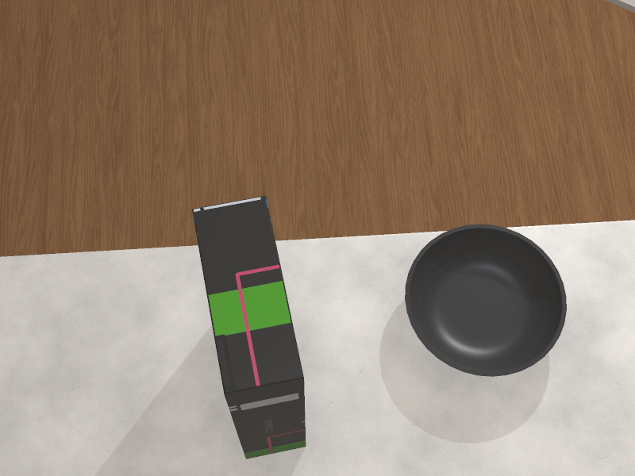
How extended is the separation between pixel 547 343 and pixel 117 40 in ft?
4.253

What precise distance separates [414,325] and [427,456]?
87mm

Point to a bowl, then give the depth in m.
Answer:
(486, 300), 0.688 m

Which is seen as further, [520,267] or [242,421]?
[520,267]

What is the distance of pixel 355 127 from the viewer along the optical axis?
66.80 inches

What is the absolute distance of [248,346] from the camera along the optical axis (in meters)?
0.494

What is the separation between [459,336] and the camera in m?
0.677

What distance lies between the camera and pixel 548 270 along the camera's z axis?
2.224 ft

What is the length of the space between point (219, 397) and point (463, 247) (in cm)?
20.1

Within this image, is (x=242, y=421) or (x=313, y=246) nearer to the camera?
(x=242, y=421)

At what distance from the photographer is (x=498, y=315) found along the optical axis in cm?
68.4

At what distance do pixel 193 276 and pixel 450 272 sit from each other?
18.4cm

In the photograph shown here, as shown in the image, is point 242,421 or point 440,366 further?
point 440,366

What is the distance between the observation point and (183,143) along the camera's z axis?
168.2 centimetres

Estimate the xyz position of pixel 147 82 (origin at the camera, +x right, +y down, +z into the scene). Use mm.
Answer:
(-303, -276, 1730)

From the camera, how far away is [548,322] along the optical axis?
0.670 m

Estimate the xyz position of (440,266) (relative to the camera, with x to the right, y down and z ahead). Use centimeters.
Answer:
(8.7, 2.1, 69.2)

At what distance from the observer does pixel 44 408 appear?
66.0 centimetres
